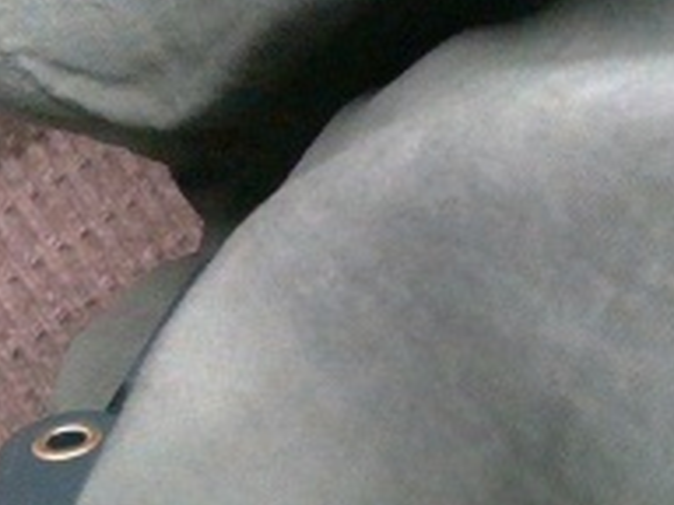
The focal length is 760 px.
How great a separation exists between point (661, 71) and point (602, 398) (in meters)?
0.031

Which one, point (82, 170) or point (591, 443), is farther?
point (82, 170)

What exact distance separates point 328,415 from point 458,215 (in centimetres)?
2.3

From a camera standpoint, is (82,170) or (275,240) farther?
(82,170)

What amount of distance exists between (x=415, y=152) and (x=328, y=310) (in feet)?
0.060

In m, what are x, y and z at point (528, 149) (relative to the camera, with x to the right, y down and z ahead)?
(0.018, -0.010, 0.071)

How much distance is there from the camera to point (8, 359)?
0.281 meters

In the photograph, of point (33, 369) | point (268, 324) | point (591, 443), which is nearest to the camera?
point (591, 443)

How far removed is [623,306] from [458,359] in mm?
15

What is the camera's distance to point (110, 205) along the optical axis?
308 millimetres

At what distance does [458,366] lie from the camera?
0.224ft

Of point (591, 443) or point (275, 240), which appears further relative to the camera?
point (275, 240)

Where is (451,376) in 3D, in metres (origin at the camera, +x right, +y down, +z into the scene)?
(0.010, 0.011, 0.068)

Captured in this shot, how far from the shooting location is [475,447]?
0.065 meters

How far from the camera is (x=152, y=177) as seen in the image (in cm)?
31.3

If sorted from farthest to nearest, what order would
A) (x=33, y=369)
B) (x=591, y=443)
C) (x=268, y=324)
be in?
(x=33, y=369)
(x=268, y=324)
(x=591, y=443)

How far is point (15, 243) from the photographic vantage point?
0.983ft

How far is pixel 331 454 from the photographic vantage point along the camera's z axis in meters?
0.071

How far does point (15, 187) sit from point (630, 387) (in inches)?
11.55

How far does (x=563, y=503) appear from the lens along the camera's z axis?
0.060 m

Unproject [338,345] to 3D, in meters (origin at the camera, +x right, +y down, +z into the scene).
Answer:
(0.000, 0.009, 0.075)

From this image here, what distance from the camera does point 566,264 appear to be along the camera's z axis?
0.216 feet
